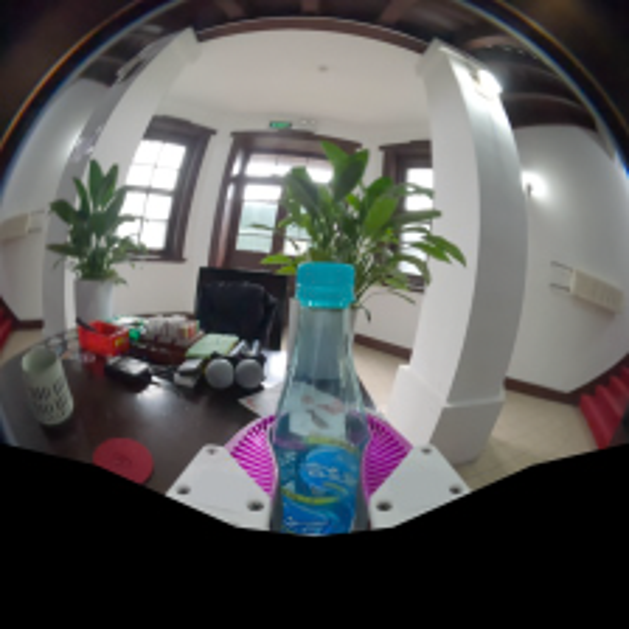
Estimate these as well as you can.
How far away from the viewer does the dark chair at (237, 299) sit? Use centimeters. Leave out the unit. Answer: 94.3
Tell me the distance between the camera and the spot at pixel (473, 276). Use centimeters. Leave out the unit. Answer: 87.8
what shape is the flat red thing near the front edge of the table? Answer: It's round, like a flat disc.
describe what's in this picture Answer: A bottle is held up at the gripper in a white-walled room, with a dark table holding assorted items, leafy plants, a black chair and dark-framed windows behind it.
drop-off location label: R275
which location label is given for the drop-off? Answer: The drop-off label is R275.
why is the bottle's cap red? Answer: It isn't red, the cap is teal blue.
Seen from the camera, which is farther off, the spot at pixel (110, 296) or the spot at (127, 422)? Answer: spot at pixel (110, 296)
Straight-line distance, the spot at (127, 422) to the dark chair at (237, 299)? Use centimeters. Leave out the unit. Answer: 73.6
